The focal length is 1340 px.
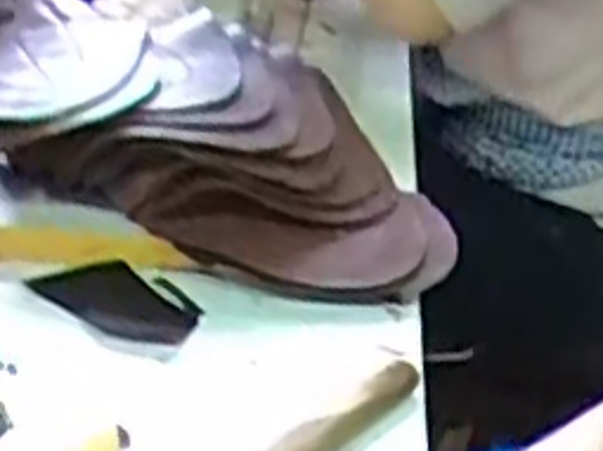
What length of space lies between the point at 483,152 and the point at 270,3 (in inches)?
15.21

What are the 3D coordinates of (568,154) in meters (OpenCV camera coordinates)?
(0.270, -0.071, 1.379)

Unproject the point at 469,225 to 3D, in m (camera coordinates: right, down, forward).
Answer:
(0.184, 0.001, 1.489)

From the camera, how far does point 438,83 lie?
141.3 centimetres

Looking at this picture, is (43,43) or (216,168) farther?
(43,43)

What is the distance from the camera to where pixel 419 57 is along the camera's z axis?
1.405 meters

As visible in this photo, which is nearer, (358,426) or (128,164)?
(358,426)

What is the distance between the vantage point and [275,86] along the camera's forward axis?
3.183 feet

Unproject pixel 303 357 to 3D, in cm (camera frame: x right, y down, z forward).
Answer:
(0.2, 8.1, 81.5)

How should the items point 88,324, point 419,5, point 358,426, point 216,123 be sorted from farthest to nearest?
point 419,5 > point 216,123 > point 88,324 > point 358,426

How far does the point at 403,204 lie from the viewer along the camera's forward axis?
941mm

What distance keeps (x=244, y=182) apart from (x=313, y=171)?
0.083 m

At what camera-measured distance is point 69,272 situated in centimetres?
88.6

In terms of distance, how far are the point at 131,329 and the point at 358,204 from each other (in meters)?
0.189

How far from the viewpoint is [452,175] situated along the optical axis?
143.6cm

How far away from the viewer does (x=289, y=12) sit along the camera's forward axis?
5.474 feet

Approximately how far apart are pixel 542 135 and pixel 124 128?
23.82 inches

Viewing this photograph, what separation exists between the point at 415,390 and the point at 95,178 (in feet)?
1.003

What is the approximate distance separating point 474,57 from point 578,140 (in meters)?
0.145

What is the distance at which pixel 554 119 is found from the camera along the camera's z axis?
1370 mm

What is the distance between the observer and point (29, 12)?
1.034 metres

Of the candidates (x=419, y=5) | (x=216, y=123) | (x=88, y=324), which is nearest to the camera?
(x=88, y=324)

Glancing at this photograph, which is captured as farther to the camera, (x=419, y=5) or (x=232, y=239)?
(x=419, y=5)
